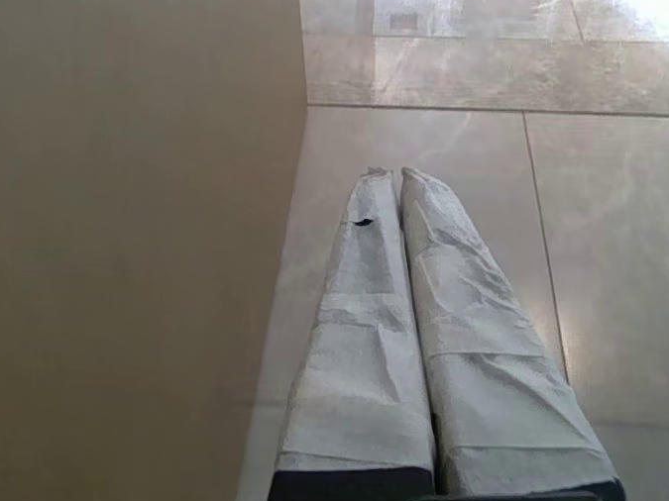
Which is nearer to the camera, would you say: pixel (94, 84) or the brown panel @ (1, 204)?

The brown panel @ (1, 204) is nearer.

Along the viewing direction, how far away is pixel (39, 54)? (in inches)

Its depth is about 11.4 inches.

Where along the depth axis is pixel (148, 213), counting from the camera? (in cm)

That's 43.7 centimetres.

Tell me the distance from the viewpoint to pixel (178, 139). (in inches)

It's about 19.3 inches away.

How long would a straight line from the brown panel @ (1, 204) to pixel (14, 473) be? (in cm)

Estimated: 12.0 centimetres.

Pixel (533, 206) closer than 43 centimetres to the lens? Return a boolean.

False

